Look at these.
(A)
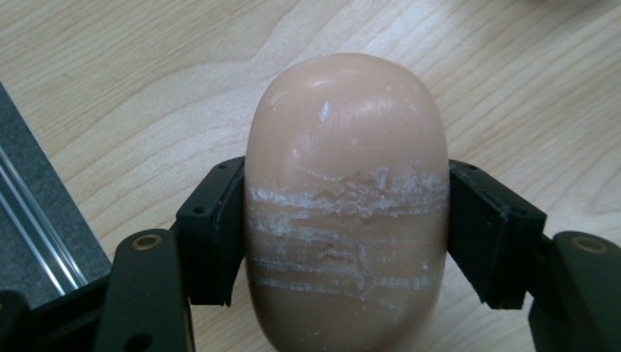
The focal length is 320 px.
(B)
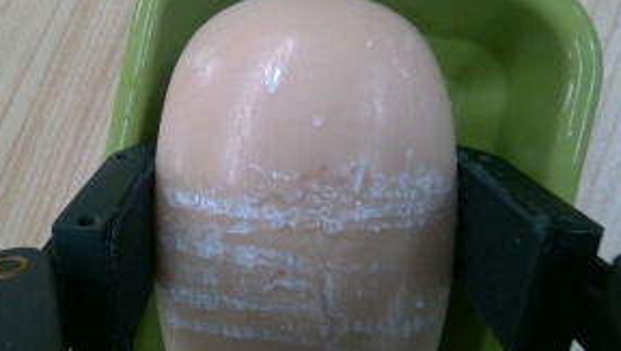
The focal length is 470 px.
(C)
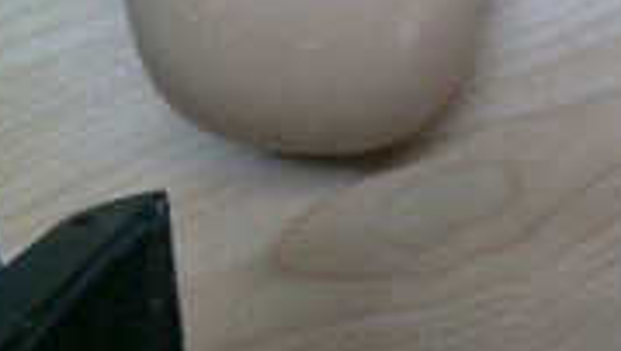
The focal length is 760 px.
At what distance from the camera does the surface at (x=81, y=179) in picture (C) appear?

14.3 centimetres.

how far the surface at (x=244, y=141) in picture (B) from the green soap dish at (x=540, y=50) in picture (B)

7.1 centimetres.

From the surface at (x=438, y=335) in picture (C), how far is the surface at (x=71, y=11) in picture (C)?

8.6 centimetres.

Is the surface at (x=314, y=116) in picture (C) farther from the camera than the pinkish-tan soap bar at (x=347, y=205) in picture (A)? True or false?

True.

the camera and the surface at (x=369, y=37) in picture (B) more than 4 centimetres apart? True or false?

True.

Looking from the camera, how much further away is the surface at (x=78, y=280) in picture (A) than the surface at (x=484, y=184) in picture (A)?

76.9 centimetres.

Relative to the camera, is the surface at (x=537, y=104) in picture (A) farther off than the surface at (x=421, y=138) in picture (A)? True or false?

True.

